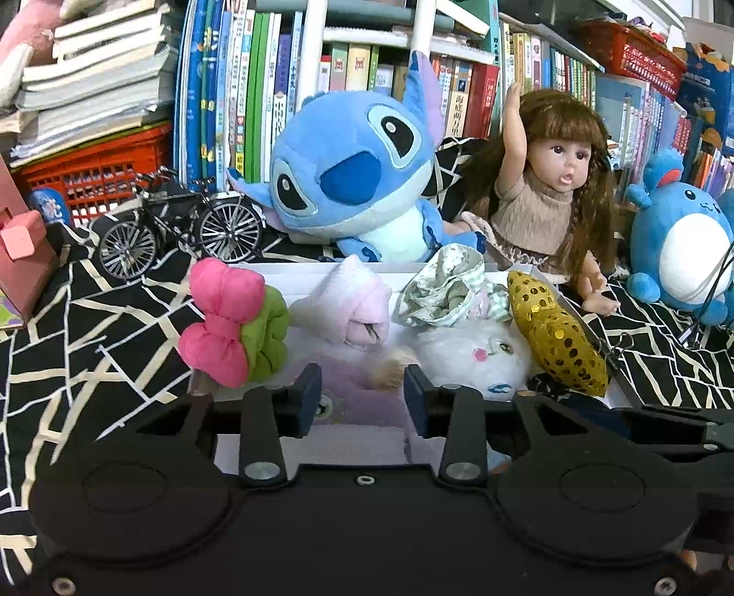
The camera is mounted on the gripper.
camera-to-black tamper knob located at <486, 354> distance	Not in view.
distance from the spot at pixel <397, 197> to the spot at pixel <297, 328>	131 millimeters.
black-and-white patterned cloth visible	True.
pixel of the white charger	Not found.
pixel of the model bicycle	<179, 229>
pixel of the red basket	<87, 179>
